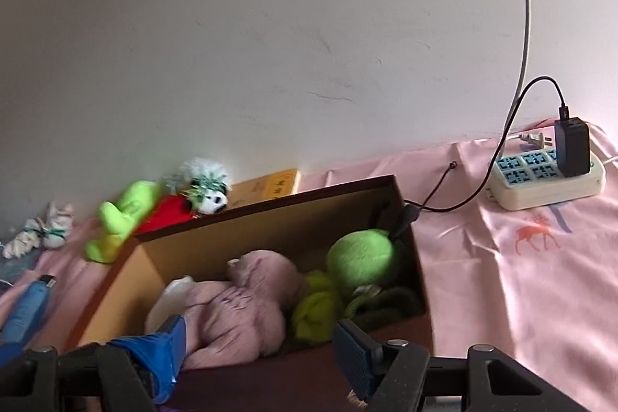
Moving the power strip over to the green plush @ (363,257) requires a horizontal shift in the frame to the left.
The depth of the box @ (300,385) relative to the power strip, from the camera's perspective: closer.
The photo shows the power strip, relative to the box @ (300,385), on the right.
Moving the green plush @ (363,257) over to the pink plush @ (233,321) requires a horizontal shift in the frame to the left.
the on-screen vertical direction for getting the power strip to the box @ (300,385) is down
